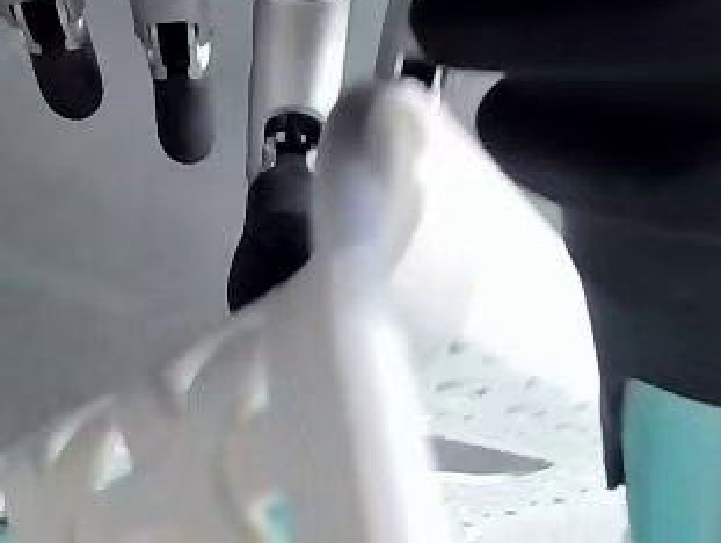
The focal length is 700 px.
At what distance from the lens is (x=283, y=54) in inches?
4.72

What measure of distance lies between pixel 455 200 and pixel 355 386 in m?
0.034

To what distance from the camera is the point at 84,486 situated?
3.65 inches

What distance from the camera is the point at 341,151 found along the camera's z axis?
0.096m

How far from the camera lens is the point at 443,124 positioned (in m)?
0.099

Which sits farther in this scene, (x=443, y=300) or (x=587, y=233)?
(x=443, y=300)

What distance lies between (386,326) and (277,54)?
0.191 feet

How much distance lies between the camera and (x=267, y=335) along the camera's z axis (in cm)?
8.9

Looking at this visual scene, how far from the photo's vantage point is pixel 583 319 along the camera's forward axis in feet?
0.488

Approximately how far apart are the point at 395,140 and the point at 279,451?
0.042 metres

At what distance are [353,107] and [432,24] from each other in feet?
0.119

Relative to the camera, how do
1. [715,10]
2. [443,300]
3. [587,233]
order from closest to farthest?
[715,10] → [587,233] → [443,300]

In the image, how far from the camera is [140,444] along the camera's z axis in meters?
0.092

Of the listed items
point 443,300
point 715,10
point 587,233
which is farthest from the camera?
point 443,300

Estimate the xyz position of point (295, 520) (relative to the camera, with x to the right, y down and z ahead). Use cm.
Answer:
(-0.7, 2.7, 7.8)

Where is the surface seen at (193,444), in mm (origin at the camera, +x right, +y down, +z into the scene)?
(-21, 22, 88)

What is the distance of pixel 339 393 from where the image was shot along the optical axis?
0.080 m

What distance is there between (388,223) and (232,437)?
0.033 meters

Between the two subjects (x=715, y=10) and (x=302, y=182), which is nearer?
(x=715, y=10)

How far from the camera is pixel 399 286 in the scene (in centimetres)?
9.5

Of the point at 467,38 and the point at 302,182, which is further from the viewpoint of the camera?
the point at 302,182

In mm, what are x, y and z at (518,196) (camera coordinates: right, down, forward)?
(27, -13, 124)

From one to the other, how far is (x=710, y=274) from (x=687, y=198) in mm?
12
